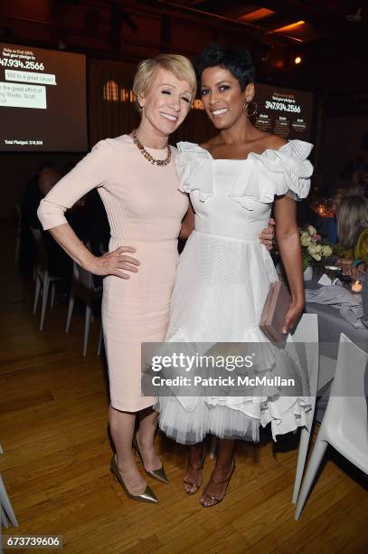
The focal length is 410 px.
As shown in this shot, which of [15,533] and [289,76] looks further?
[289,76]

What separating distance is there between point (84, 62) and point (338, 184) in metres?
5.63

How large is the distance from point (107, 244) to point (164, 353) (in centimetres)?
258

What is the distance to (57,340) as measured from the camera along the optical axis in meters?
4.21

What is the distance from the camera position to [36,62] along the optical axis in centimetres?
714

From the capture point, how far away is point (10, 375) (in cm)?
352

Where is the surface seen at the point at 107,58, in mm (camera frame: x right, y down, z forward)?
(-1597, -4537, 8453)

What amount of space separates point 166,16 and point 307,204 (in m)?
5.23

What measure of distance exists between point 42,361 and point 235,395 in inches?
99.8

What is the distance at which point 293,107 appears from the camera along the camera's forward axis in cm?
1091

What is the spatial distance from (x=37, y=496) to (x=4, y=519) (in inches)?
9.2

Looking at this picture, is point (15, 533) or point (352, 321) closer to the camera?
point (15, 533)

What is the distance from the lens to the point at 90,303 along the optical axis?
12.7 feet

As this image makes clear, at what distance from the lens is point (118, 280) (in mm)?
1872

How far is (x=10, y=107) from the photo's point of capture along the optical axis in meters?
7.11

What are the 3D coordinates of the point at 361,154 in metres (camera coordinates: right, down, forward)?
(4.80, -3.32, 11.02)

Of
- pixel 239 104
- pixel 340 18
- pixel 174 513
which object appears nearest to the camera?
pixel 239 104

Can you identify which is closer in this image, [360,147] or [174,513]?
[174,513]

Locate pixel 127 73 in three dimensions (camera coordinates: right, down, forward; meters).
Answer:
(-1.26, -4.50, 9.02)

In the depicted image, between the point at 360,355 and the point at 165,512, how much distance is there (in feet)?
4.33

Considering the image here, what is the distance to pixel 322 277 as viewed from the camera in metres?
3.00

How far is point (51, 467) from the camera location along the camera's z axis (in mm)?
2467

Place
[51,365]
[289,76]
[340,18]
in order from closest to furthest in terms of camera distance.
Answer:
[51,365], [340,18], [289,76]
